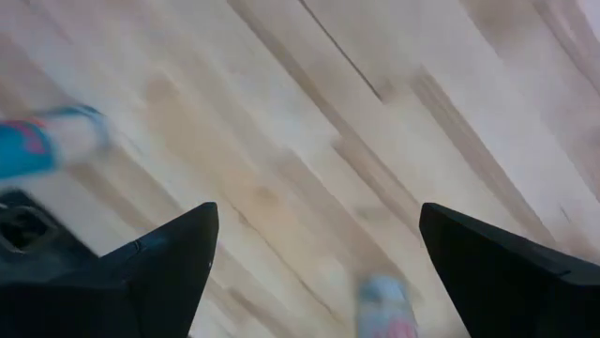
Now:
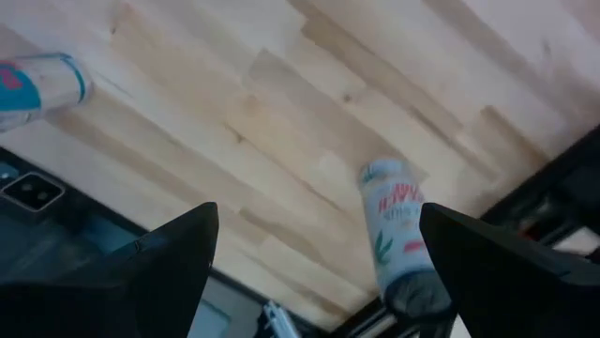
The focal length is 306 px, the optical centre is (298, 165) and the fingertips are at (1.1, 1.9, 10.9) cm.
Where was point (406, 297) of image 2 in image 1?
out of view
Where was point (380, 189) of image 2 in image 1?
[376, 319]
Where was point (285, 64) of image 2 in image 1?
[307, 167]
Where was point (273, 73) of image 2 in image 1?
[296, 175]
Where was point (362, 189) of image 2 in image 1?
[357, 300]
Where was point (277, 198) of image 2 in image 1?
[269, 286]
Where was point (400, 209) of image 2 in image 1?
out of view
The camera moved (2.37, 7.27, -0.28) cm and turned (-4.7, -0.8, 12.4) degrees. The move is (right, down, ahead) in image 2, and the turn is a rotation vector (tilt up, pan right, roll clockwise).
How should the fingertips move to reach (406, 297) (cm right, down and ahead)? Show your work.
Same point in image 1: out of view, so can't triangulate
Depth by eye ≈ 19.5 cm
Right of the camera = (x - centre x) × depth / focal length = (406 - 298) × 19.5 / 306 = 6.9 cm
Down from the camera = (y - centre y) × depth / focal length = (297 - 165) × 19.5 / 306 = 8.4 cm
From the fingertips = (right, down, depth) - fingertips = (6.9, 8.4, 19.5) - (1.1, 1.9, 10.9) = (5.8, 6.5, 8.6) cm
Is that point where the fingertips would close? no
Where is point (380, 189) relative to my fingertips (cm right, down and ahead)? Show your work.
Same point in image 1: (376, 319)
Lens distortion: small
Without the rotation = (376, 319) rotated by (4.7, 0.8, -12.4) degrees = (405, 270)
Shift in y = 270 - 189 = 81 px
Pixels from centre = 270 - 165 = 105 px
Depth = (focal length × move down - pixels from centre × move ahead) / shift = (306 × 7.27 - 105 × (-0.28)) / 81 = (2224.62 - (-29.4)) / 81 = 2254.02 / 81 = 27.8 cm
Right of the camera = (x - centre x) × depth / focal length = (380 - 298) × 27.8 / 306 = 7.4 cm
Down from the camera = (y - centre y) × depth / focal length = (189 - 165) × 27.8 / 306 = 2.2 cm
From the fingertips = (right, down, depth) - fingertips = (7.4, 2.2, 27.8) - (1.1, 1.9, 10.9) = (6.3, 0.3, 16.9) cm
Is that point where the fingertips would close? no
